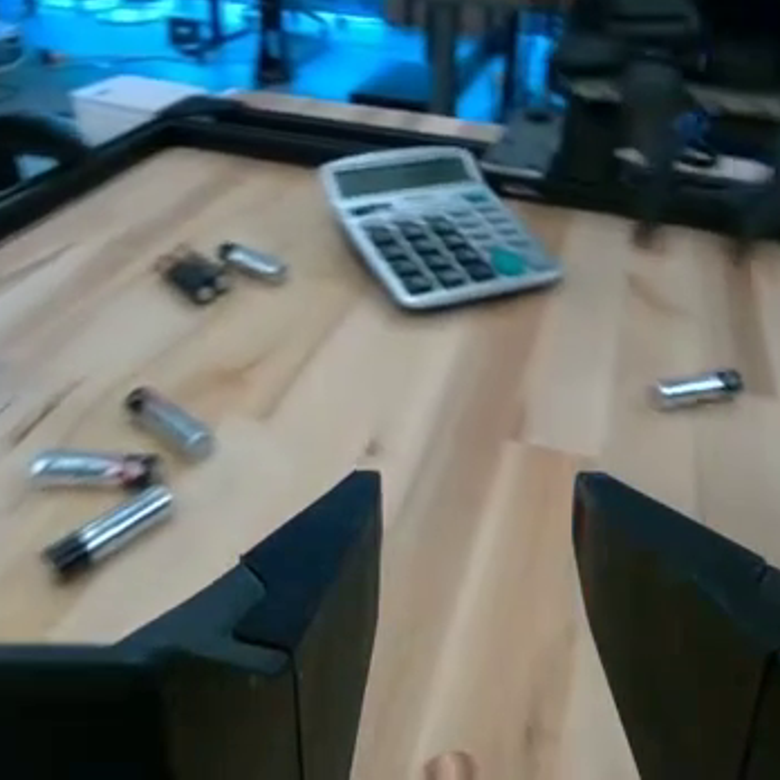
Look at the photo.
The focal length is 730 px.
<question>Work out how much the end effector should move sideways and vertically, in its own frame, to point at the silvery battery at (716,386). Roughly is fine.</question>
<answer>Right 6 inches and down 3 inches</answer>
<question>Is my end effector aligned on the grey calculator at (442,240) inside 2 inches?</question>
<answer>Yep</answer>
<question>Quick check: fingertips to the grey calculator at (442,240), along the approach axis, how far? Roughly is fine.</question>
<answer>Approximately 15 inches</answer>
